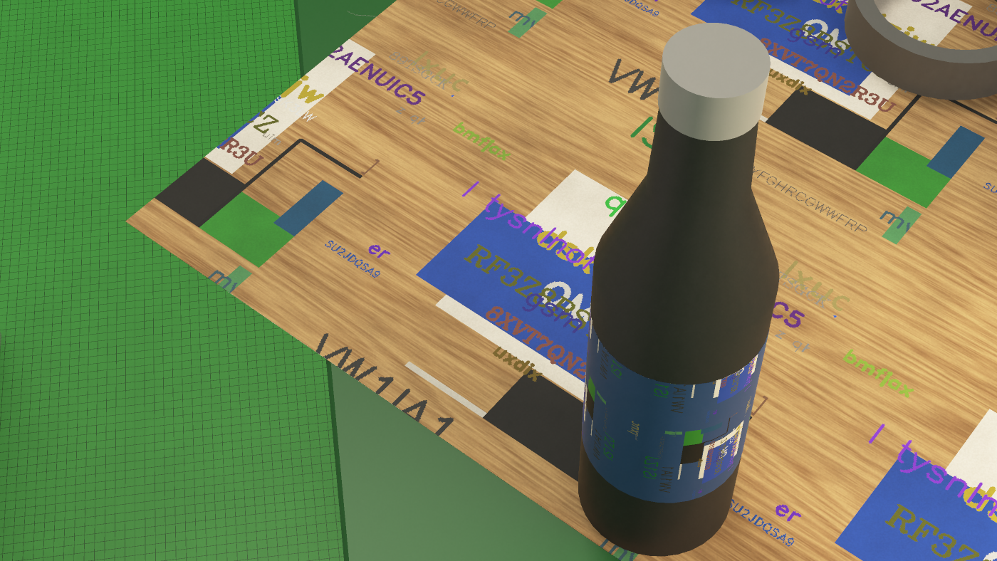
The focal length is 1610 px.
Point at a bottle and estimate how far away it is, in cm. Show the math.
Pixel: (681, 307)
Edge pixels: (593, 270), (773, 308)
Span in the image = √((773 - 593)² + (308 - 270)²) = 184 px
Physical span ≈ 5.8 cm
Depth = focal length × physical span / span in the image = 1610 × 5.8 / 184 = 50.8 cm
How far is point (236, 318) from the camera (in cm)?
143.2
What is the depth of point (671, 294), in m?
0.49
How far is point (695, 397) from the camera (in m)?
0.53
